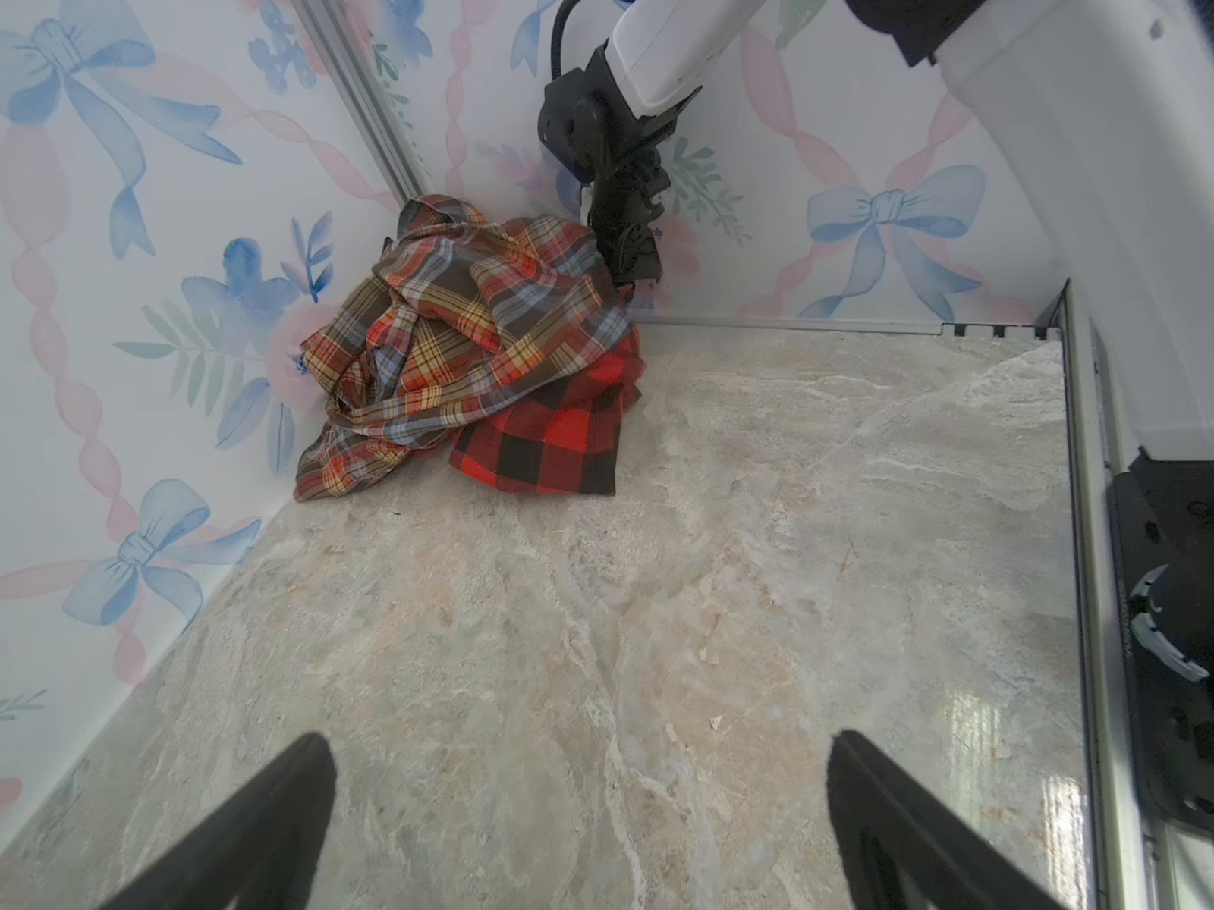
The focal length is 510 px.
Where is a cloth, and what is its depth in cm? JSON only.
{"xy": [482, 311], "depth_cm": 43.9}
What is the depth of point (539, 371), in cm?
41.2
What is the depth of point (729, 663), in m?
0.349
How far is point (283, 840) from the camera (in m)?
0.078
